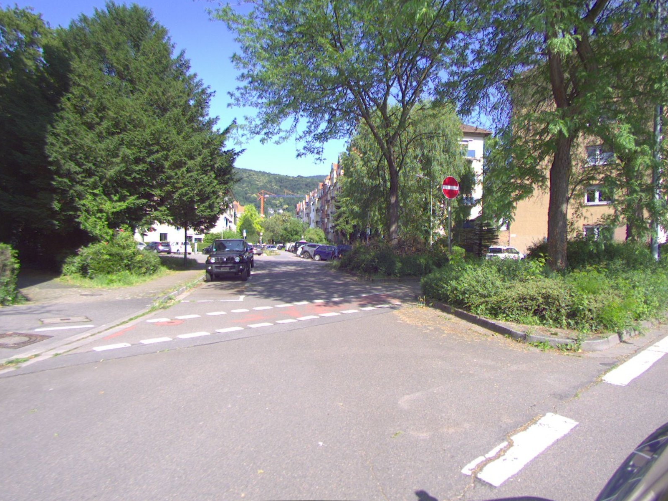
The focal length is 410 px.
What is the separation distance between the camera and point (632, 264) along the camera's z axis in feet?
36.0

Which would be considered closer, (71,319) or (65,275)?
(71,319)

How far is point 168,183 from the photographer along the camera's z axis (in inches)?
644

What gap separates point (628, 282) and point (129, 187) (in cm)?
1623

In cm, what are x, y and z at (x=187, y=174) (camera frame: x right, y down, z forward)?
(-597, -298, 1656)

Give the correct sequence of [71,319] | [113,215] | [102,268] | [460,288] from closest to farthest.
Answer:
[71,319]
[460,288]
[102,268]
[113,215]

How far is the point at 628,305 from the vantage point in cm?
738

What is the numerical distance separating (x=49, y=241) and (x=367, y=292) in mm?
16910

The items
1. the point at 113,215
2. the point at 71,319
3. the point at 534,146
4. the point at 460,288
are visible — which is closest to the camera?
the point at 71,319

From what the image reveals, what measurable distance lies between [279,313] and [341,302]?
1956 mm

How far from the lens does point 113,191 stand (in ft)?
54.7

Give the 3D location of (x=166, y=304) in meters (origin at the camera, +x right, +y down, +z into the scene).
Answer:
(-4.06, 1.26, 9.83)

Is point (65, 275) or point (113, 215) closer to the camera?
point (65, 275)

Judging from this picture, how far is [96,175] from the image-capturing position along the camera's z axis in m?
15.2

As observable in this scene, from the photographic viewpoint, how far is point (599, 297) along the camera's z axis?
7.22 metres

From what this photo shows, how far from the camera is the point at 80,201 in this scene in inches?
574

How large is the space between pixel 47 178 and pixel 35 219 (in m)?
1.61

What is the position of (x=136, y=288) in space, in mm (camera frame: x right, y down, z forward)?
(-5819, 1088, 11946)

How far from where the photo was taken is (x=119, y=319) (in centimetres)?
795

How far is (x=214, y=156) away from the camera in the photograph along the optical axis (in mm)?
19010

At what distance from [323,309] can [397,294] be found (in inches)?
131

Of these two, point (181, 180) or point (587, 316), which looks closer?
point (587, 316)

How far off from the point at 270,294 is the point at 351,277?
19.4ft
